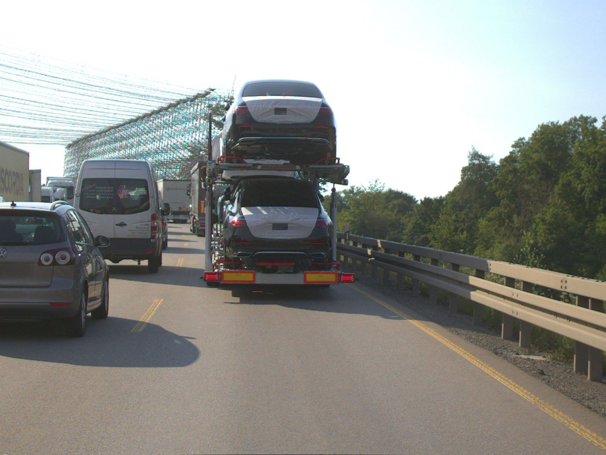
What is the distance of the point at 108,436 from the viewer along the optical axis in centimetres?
872

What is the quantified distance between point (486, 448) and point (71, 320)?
7.37m

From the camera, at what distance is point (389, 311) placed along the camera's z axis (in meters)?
19.6

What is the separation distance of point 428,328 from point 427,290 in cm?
727

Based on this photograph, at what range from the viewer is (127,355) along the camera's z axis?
1349cm

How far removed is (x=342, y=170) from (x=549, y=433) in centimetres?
1556

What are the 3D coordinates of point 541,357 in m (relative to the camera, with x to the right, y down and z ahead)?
(2.59, 1.40, 14.12)

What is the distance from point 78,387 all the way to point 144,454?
301cm

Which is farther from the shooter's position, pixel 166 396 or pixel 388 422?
pixel 166 396

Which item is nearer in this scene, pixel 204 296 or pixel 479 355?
pixel 479 355

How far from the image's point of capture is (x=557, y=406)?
10339 millimetres

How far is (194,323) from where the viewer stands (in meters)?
17.1

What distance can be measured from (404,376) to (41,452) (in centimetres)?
471

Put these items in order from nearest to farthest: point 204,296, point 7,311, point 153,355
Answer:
1. point 153,355
2. point 7,311
3. point 204,296

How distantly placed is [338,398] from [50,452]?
10.6 ft

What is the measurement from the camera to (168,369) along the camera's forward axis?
12388mm

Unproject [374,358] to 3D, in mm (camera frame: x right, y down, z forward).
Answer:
(736, 1350, 13461)

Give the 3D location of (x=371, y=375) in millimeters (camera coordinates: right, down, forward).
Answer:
(644, 1372, 12145)

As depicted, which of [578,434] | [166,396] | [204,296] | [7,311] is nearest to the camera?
[578,434]

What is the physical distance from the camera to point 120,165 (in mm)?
29277

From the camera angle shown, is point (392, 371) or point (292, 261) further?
point (292, 261)

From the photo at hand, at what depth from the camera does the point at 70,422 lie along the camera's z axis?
9265 millimetres

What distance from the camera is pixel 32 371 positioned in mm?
12011
